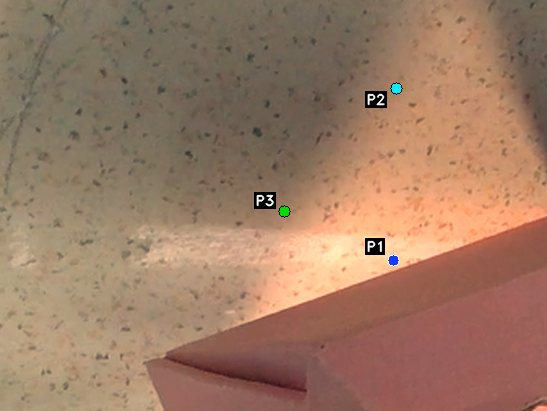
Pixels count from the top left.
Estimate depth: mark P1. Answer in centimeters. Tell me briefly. It's 28.7 centimeters away.
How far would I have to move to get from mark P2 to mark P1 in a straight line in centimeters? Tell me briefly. I get 7.9 centimeters.
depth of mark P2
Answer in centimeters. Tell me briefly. 25.5 centimeters or so.
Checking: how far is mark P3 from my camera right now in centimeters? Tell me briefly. 27.1 centimeters from the camera.
